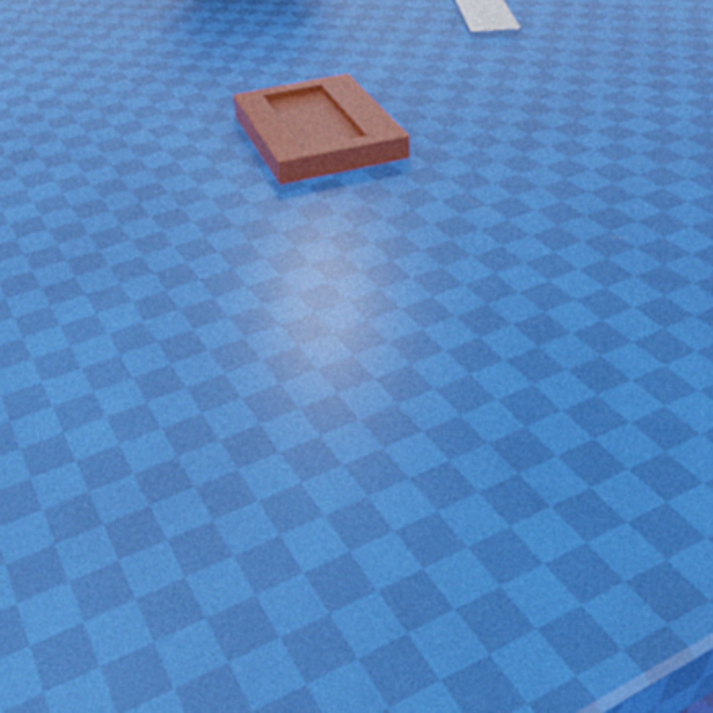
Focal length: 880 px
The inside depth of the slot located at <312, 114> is 0.004 m.
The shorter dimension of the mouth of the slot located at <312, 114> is 0.030 m.
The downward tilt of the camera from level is 40 degrees.
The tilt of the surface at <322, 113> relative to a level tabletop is 0 degrees.
